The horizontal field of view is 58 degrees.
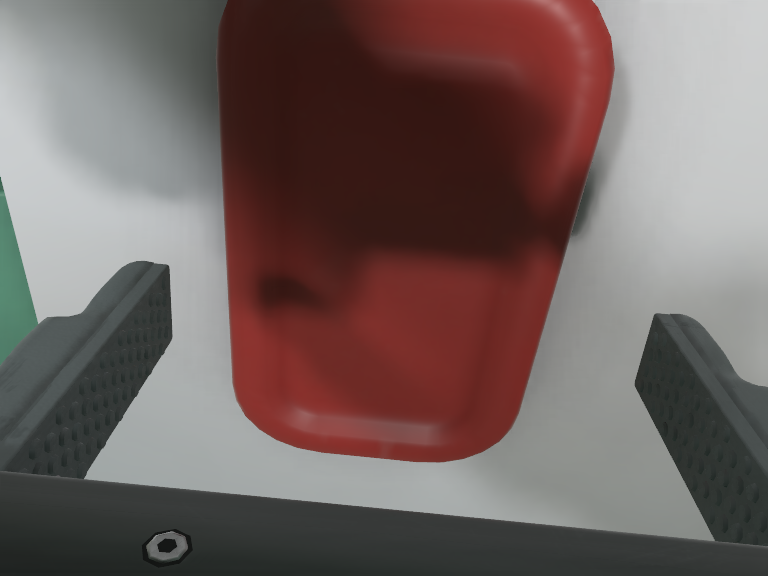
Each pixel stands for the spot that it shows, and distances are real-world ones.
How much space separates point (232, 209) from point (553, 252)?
0.297 feet

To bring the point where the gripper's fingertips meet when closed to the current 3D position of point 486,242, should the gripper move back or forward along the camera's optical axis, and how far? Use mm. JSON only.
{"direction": "forward", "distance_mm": 37}

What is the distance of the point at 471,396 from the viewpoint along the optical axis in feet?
0.774

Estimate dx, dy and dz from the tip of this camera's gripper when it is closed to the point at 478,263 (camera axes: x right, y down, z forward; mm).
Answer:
(22, -16, 41)

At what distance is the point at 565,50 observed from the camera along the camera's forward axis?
0.164m

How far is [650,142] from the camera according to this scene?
0.204 m

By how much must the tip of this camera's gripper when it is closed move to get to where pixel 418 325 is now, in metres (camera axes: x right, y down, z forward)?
(0.005, 0.003, 0.056)

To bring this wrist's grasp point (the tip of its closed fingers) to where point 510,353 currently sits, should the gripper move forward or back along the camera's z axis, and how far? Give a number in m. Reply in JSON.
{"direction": "forward", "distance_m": 0.055}

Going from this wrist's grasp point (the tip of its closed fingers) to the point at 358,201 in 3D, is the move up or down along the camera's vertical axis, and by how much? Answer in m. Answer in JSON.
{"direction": "up", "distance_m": 0.033}

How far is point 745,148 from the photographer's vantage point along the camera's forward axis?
0.204 metres

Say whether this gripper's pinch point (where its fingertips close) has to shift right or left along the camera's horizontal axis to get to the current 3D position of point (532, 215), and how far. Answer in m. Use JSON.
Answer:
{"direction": "right", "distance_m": 0.035}

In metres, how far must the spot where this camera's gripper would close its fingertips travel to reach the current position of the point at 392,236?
0.044

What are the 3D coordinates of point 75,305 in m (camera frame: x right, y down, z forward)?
(-0.111, 0.006, 0.251)

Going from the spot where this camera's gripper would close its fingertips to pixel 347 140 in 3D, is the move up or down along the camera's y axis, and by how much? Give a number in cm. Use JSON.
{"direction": "up", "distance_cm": 4.8}

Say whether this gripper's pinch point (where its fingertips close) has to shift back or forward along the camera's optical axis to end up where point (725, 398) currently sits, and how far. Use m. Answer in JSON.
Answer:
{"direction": "back", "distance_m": 0.036}

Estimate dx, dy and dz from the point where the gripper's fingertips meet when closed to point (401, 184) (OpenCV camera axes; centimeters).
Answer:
(-0.1, -3.7, 2.7)

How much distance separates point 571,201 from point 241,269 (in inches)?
3.77

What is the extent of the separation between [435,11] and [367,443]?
14.7 cm

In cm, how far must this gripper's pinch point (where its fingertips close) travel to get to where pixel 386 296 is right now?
5.0

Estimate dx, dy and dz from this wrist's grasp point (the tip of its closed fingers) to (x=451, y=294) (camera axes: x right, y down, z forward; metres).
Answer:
(0.015, -0.007, 0.048)
